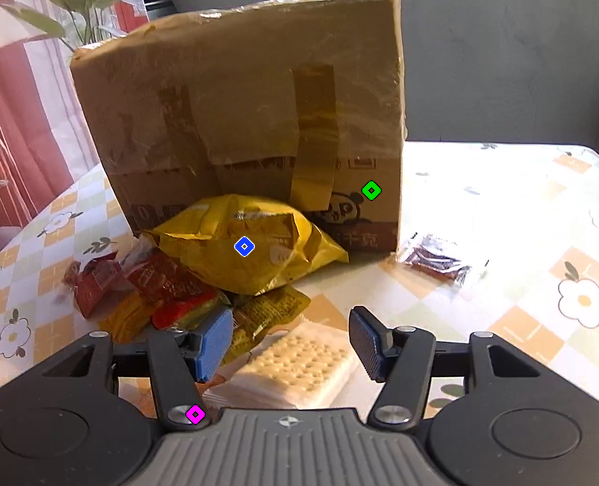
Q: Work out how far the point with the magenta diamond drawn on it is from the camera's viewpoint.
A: 5.8 cm
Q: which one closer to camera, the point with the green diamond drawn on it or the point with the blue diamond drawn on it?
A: the point with the blue diamond drawn on it
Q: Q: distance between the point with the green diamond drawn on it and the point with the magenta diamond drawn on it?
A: 23.4 cm
